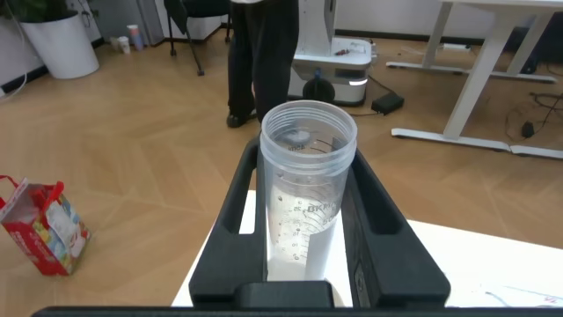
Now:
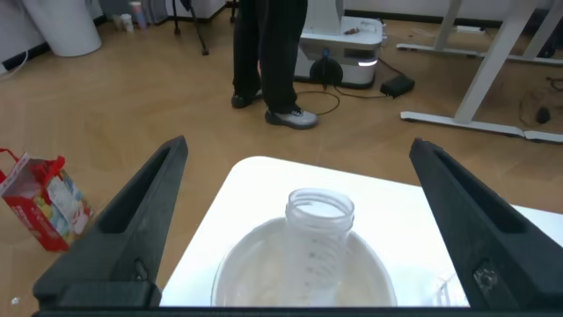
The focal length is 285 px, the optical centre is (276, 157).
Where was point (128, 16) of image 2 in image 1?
[125, 38]
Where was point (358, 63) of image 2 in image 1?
[349, 83]
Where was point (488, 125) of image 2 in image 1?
[476, 140]
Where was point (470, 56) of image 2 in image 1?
[456, 73]
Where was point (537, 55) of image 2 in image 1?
[520, 71]
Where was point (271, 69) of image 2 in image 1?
[264, 91]
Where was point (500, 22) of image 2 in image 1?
[482, 40]
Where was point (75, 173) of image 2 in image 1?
[72, 196]
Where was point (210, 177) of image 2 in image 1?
[206, 197]
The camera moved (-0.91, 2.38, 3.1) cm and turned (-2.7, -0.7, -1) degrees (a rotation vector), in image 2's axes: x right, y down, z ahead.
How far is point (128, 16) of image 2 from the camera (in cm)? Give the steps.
Match in image 1: (125, 38)
Lens distortion: small
With the camera's turn undone = (125, 38) rotated by (2.7, 0.7, 1) degrees = (129, 20)
Parallax in y = 20 - 16 = 4 px, too small to triangulate
Depth ≈ 247.7 cm
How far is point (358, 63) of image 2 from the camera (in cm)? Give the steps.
Match in image 1: (349, 83)
Lens distortion: small
With the camera's turn undone = (349, 83) rotated by (2.7, 0.7, 1) degrees = (355, 70)
Parallax in y = 70 - 63 = 7 px, too small to triangulate
Depth ≈ 165.5 cm
